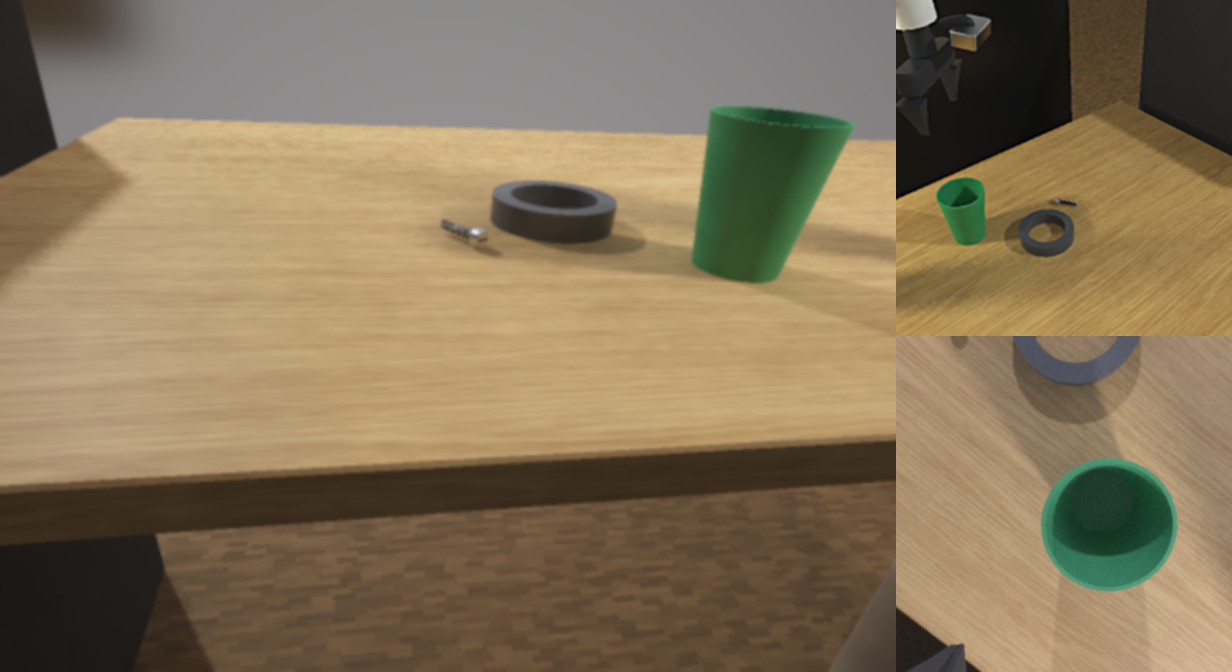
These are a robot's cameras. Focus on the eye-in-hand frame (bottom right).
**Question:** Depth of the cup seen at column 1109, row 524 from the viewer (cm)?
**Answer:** From where the picture was taken, the cup seen at column 1109, row 524 is about 39.8 cm away.

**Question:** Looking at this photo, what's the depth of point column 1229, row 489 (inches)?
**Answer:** The distance between the lens and point column 1229, row 489 is 15.5 in.

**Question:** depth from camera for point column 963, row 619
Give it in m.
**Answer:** Point column 963, row 619 appears at a camera distance of 0.422 m.

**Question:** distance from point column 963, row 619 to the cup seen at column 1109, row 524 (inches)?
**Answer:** Taking depth into account, point column 963, row 619 and the cup seen at column 1109, row 524 are 6.5 in apart.

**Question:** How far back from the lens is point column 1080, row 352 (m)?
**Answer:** The distance between the lens and point column 1080, row 352 is 0.378 m.

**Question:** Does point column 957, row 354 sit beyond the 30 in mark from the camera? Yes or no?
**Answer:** No.

